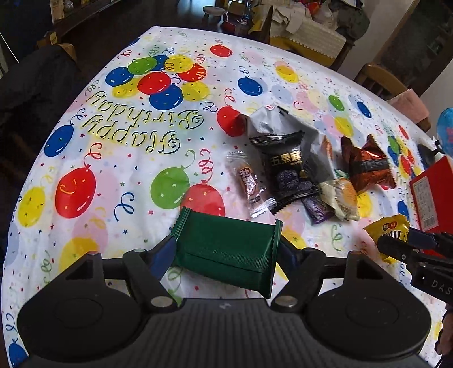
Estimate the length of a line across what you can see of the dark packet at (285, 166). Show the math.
Actual size ≈ 6.7 cm
Edge pixels: (276, 135), (295, 200)
Size in the image = sqrt((295 - 276)^2 + (200 - 135)^2) = 68 px
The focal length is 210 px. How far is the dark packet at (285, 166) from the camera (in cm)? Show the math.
Distance = focal length * actual size / size in the image = 210 * 6.7 / 68 = 20.7 cm
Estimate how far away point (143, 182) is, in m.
0.188
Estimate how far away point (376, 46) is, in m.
1.304
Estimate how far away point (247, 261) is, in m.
0.128
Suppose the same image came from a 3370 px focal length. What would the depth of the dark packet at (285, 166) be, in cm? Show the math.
Distance = focal length * actual size / size in the image = 3370 * 6.7 / 68 = 332.0 cm
